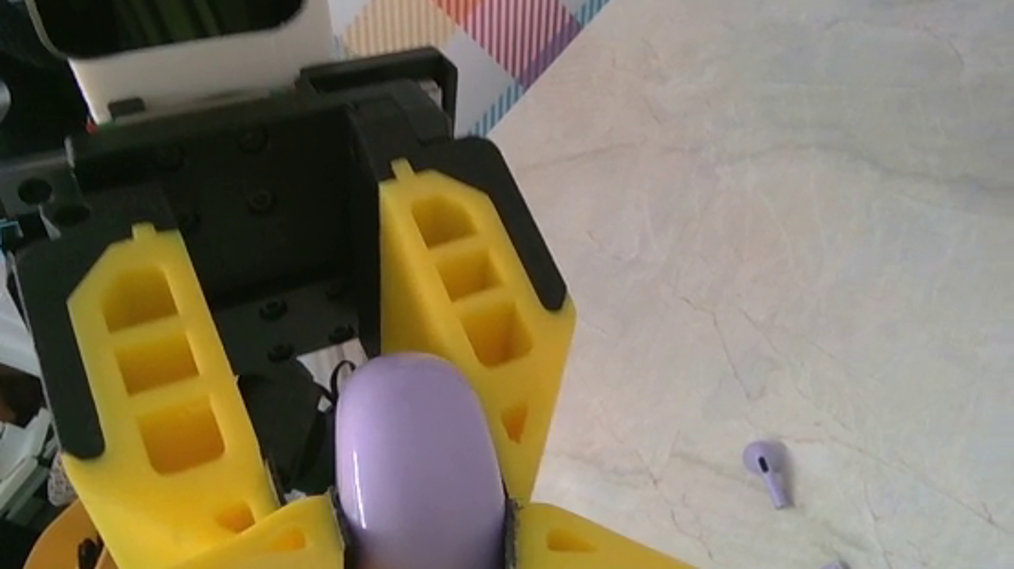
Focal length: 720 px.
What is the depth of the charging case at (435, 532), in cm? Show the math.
Actual size ≈ 1.9 cm
Edges: (344, 535), (510, 530)
Size in pixels = sqrt((510 - 344)^2 + (535 - 530)^2) = 166 px
Distance = focal length * actual size / size in pixels = 720 * 1.9 / 166 = 8.2 cm
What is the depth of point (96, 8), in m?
0.103
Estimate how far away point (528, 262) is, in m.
0.127
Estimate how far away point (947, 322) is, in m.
0.322
